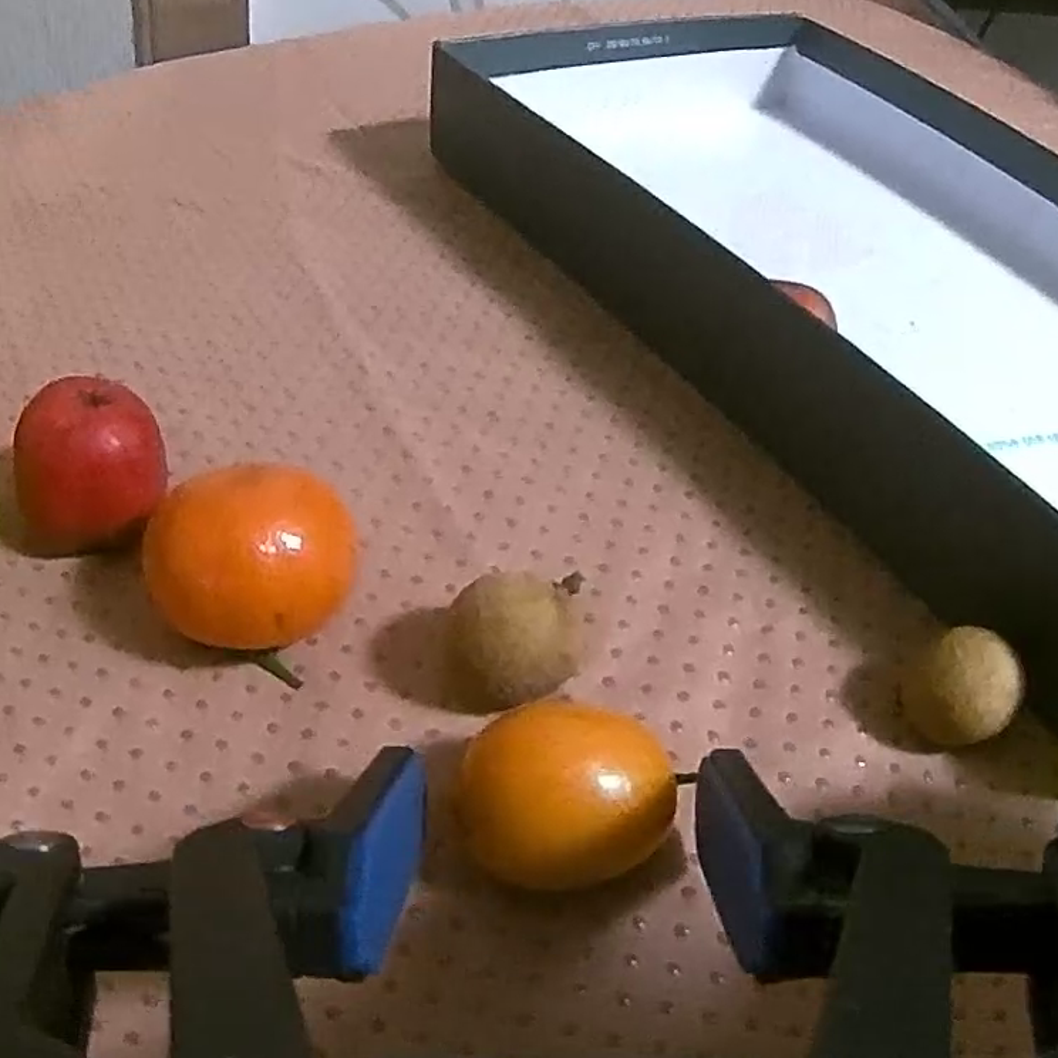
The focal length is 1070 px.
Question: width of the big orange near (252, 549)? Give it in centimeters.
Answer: 3.8 centimeters

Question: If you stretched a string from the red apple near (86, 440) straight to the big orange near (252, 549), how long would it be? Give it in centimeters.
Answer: 4.9 centimeters

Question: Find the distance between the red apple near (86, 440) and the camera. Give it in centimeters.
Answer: 19.3 centimeters

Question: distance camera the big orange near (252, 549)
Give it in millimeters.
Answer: 177 millimeters

